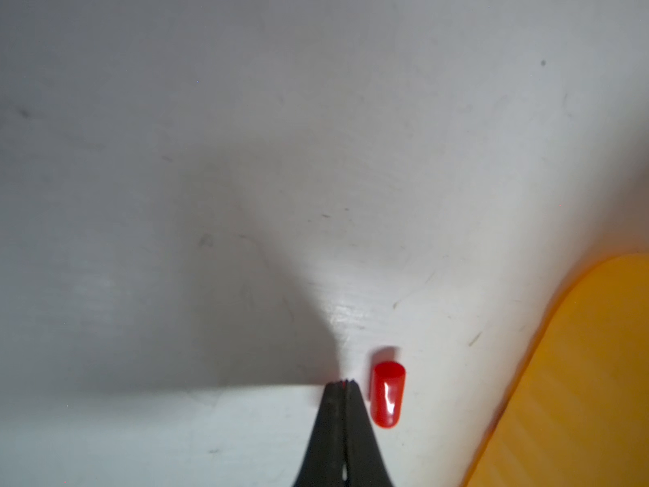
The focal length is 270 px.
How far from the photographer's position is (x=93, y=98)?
55 mm

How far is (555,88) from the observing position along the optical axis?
0.263ft

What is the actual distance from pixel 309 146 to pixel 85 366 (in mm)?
77

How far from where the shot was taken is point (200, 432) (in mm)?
93

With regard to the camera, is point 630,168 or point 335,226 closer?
point 335,226

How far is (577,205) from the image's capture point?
10.3 centimetres

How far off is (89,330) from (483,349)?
14.4 centimetres

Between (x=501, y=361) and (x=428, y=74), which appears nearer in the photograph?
(x=428, y=74)

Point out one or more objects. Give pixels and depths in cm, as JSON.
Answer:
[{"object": "sleeve", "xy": [387, 394], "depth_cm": 10.2}]

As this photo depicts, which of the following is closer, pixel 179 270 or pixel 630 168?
pixel 179 270

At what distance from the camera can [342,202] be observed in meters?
0.076

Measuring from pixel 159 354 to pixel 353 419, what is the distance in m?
0.056

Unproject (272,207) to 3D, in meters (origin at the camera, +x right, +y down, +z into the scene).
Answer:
(-0.013, -0.009, 0.072)

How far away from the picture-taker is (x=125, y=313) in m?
0.072

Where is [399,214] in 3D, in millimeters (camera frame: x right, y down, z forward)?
(23, -9, 83)

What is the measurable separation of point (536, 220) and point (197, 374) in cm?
12.8

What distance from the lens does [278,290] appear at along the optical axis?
82mm

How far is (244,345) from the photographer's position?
86 mm
